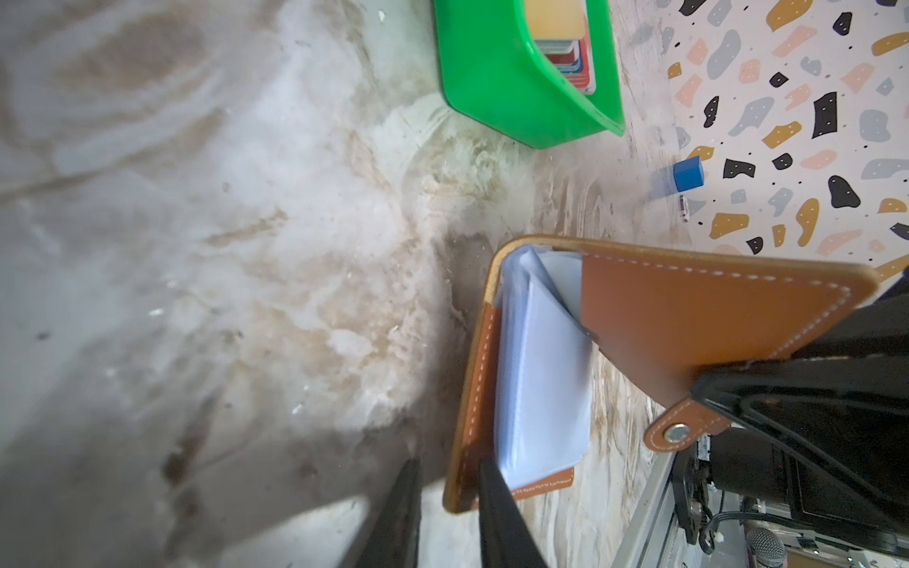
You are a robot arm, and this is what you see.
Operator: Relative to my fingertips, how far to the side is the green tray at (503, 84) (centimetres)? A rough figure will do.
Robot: right: 2 cm
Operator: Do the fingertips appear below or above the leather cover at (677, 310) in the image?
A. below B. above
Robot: A
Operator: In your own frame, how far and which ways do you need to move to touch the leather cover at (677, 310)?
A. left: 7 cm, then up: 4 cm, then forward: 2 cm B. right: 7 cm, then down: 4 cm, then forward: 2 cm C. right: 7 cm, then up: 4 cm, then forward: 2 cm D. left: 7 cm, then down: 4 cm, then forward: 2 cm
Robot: C
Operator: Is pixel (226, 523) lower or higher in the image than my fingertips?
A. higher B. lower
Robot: B
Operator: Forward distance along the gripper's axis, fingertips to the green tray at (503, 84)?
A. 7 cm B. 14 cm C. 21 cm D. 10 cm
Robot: A
